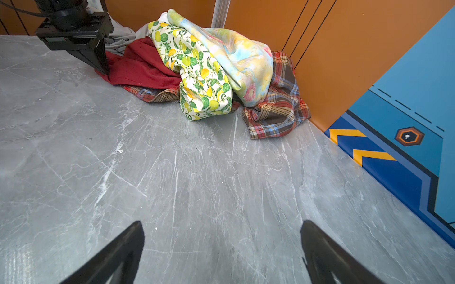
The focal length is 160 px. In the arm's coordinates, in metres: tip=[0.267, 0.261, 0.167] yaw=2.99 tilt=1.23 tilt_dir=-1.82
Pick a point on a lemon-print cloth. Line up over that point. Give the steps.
Lemon-print cloth: pixel (180, 59)
Where the gripper would land: (187, 264)
Gap right in the picture ≈ -0.073 m
Gap up in the picture ≈ 0.341 m
Picture right, in the arm's axes = (cos(yaw), sin(yaw)) = (cos(2.99), sin(2.99)) = (-0.989, 0.151)
Picture up, in the arm's axes = (-sin(yaw), cos(yaw)) = (-0.151, -0.989)
Move = gap right * picture right + gap up * picture up = -0.073 * (-0.989, 0.151) + 0.341 * (-0.151, -0.989) = (0.021, -0.348) m
Goal = tip + move = (0.267, 0.261) + (0.021, -0.348) = (0.288, -0.087) m
Distance to move = sqrt(0.021^2 + (-0.348)^2) = 0.349 m
Already lined up (within 0.02 m)? 0.349 >= 0.02, so no
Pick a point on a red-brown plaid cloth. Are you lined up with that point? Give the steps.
Red-brown plaid cloth: pixel (270, 119)
Where the gripper would land: (187, 264)
Gap right in the picture ≈ 0.165 m
Gap up in the picture ≈ 0.275 m
Picture right, in the arm's axes = (cos(yaw), sin(yaw)) = (cos(2.99), sin(2.99)) = (-0.989, 0.151)
Picture up, in the arm's axes = (-sin(yaw), cos(yaw)) = (-0.151, -0.989)
Move = gap right * picture right + gap up * picture up = 0.165 * (-0.989, 0.151) + 0.275 * (-0.151, -0.989) = (-0.205, -0.247) m
Goal = tip + move = (0.267, 0.261) + (-0.205, -0.247) = (0.062, 0.014) m
Distance to move = sqrt((-0.205)^2 + (-0.247)^2) = 0.321 m
Lined up (within 0.02 m)? 0.321 >= 0.02, so no
